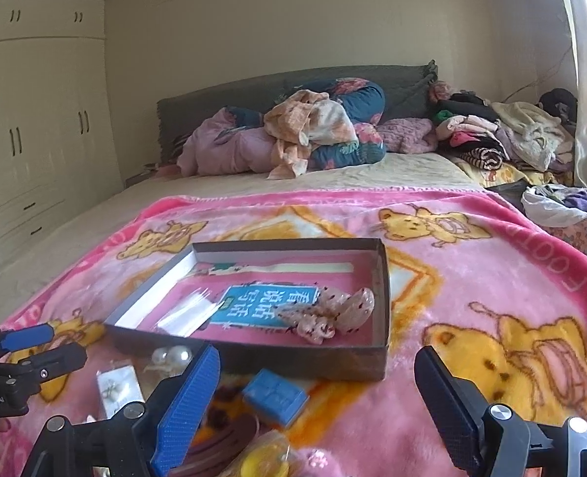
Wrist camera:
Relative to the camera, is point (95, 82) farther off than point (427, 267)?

Yes

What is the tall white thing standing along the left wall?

a wardrobe

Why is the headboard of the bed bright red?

It isn't; it's dark grey.

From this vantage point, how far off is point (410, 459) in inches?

Around 5.9 inches

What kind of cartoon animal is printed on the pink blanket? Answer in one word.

bear

